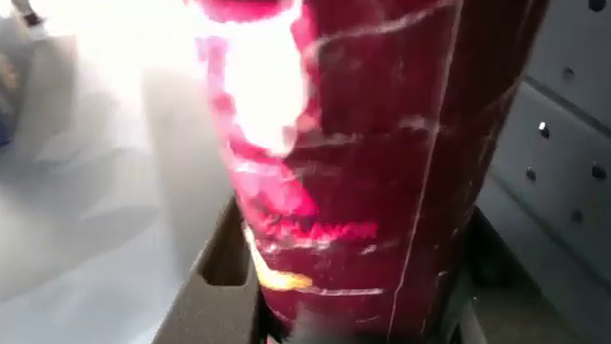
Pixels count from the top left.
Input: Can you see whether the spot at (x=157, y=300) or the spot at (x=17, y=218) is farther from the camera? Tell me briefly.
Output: Probably the spot at (x=17, y=218).
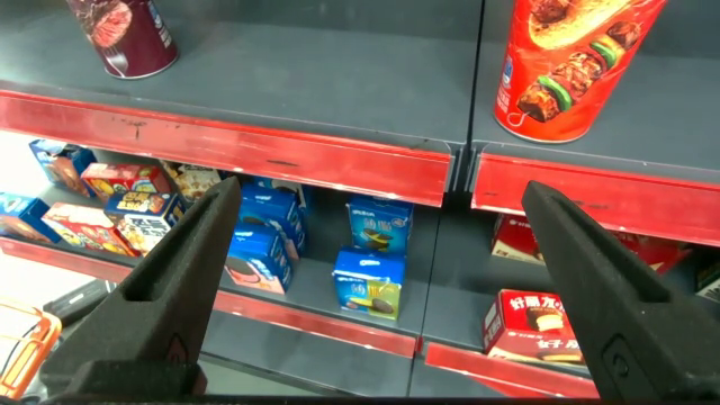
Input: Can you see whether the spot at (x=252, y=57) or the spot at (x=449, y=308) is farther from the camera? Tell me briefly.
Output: Probably the spot at (x=449, y=308).
